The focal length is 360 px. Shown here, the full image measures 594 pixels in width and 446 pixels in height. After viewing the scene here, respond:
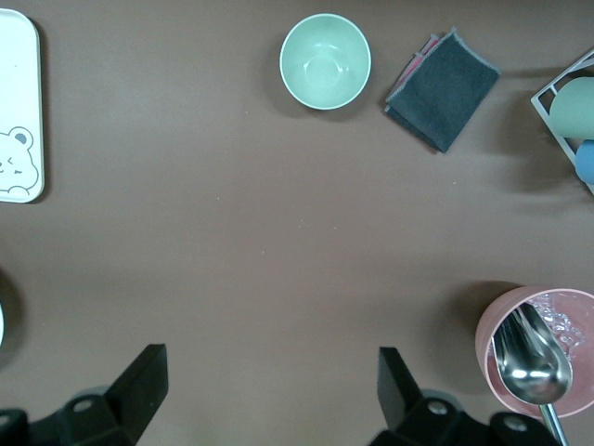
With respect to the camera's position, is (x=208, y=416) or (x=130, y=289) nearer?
(x=130, y=289)

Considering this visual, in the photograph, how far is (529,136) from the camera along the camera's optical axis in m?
0.54

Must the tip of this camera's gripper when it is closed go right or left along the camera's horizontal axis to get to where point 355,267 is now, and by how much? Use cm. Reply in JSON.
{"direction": "right", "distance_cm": 9.9}

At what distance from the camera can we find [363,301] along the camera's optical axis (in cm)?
57.7

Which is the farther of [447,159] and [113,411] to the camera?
[447,159]

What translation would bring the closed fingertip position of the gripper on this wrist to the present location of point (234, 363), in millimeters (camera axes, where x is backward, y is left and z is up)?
(-428, 97, -170)

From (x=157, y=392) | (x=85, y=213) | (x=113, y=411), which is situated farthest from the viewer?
(x=85, y=213)

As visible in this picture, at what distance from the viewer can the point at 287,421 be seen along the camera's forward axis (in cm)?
60.9

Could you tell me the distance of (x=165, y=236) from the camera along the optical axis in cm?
55.5

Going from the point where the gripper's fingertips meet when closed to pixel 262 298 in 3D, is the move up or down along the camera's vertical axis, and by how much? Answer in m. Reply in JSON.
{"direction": "down", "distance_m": 0.059}

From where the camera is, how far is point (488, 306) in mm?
581

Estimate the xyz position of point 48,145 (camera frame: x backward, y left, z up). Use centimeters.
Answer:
(-53.0, 37.4, 11.8)

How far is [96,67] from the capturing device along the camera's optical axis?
20.21 inches

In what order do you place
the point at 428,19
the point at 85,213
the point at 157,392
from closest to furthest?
1. the point at 157,392
2. the point at 428,19
3. the point at 85,213

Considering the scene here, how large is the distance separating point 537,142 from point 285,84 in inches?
15.38

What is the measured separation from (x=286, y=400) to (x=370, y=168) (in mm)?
406

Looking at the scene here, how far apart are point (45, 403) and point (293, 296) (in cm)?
45.9

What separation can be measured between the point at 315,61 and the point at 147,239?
0.36 meters

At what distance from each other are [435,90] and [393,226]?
0.673ft

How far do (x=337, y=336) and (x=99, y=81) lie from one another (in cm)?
53.1

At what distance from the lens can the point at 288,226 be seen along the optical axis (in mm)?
555

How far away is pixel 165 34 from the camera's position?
1.666 ft

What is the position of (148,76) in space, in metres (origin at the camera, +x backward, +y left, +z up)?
(-0.516, 0.218, 0.214)

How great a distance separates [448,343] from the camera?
0.59 m

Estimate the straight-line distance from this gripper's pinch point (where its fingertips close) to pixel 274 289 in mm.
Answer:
411

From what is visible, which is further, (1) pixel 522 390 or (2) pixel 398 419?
(1) pixel 522 390

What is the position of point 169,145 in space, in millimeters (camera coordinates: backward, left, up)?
(-533, 193, 118)
